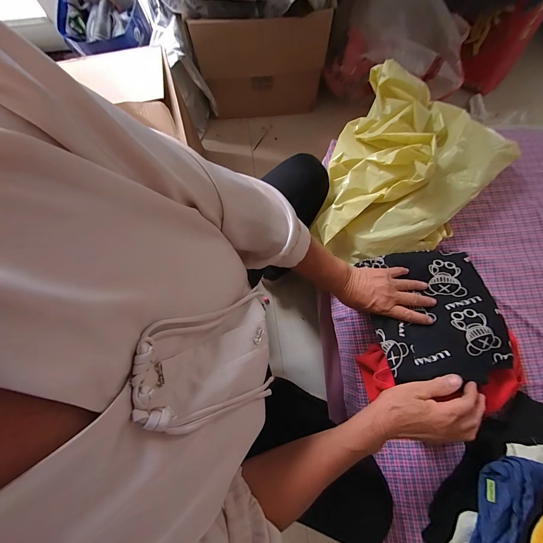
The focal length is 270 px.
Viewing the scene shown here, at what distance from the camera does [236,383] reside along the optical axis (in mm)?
247

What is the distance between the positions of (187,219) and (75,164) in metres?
0.089

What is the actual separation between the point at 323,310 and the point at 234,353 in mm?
514

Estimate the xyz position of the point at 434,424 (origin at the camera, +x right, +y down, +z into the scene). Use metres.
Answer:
(0.201, 0.189, 0.328)

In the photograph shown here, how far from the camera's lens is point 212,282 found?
0.836 feet

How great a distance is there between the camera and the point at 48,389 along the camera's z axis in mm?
127

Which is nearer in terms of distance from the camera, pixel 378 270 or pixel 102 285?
pixel 102 285

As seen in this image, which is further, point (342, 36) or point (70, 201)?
point (342, 36)

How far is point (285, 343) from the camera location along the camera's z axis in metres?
0.899

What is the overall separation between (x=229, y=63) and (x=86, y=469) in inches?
40.34

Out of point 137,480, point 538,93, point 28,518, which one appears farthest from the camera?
point 538,93

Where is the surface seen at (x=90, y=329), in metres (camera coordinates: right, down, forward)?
(-0.098, 0.031, 0.144)

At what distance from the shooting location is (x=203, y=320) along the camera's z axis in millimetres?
234

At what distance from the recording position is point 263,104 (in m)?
1.019

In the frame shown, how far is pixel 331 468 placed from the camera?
0.323 metres

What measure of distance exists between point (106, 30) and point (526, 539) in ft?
4.933

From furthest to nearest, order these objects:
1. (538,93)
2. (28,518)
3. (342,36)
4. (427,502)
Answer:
1. (538,93)
2. (342,36)
3. (427,502)
4. (28,518)

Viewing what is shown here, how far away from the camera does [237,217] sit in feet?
1.001

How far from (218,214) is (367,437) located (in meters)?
0.327

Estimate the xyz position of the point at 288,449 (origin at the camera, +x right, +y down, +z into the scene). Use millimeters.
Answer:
(23, 235, 354)

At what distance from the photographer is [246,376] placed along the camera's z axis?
0.257 meters

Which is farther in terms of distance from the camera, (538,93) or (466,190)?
(538,93)

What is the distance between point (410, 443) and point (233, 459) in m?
0.361
